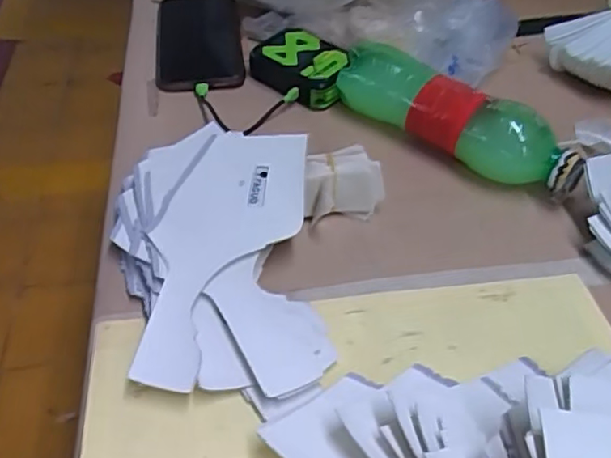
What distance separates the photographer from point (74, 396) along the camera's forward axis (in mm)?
1118

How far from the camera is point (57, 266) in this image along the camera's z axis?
50.88 inches

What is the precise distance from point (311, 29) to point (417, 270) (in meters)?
0.280

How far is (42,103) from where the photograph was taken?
1.617 m

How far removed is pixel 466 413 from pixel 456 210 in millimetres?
173

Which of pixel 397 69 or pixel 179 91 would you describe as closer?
pixel 397 69

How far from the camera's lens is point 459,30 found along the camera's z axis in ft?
1.745

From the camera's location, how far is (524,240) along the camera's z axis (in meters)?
0.440

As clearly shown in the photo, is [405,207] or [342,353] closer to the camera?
[342,353]

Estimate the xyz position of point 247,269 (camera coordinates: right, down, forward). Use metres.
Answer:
(-0.037, 0.025, 0.399)

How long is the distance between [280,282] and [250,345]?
0.059 metres

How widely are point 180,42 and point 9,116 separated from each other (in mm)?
1117

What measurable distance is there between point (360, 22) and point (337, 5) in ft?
0.087

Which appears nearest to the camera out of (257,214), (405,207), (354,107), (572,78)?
(257,214)

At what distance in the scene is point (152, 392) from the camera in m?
0.354

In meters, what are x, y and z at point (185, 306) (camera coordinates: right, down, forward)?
(-0.072, 0.046, 0.378)

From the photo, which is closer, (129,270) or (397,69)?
(129,270)

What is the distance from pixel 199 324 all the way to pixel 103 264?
0.315ft

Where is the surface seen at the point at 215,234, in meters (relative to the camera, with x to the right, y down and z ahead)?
(-0.059, 0.003, 0.407)

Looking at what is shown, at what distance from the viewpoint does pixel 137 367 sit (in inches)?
13.68

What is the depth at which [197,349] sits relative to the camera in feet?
1.180

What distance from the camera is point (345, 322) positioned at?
393 mm

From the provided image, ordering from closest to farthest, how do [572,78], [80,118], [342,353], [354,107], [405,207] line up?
[342,353], [405,207], [354,107], [572,78], [80,118]
